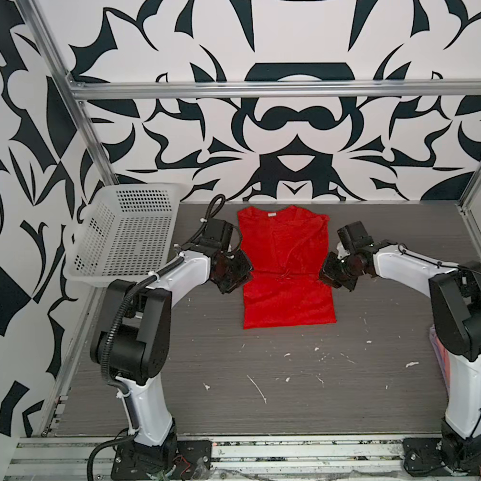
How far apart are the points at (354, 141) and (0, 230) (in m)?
0.919
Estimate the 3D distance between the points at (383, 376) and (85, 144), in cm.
103.7
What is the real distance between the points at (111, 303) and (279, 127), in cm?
73.4
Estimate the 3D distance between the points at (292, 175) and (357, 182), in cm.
22.3
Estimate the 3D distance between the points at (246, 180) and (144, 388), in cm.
80.4
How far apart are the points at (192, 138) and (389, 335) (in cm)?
78.9
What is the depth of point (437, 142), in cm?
110.2
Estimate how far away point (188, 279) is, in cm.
64.1
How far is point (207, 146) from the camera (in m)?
1.116
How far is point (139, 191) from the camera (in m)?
1.149
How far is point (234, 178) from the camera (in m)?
1.199
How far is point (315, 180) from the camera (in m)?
1.217
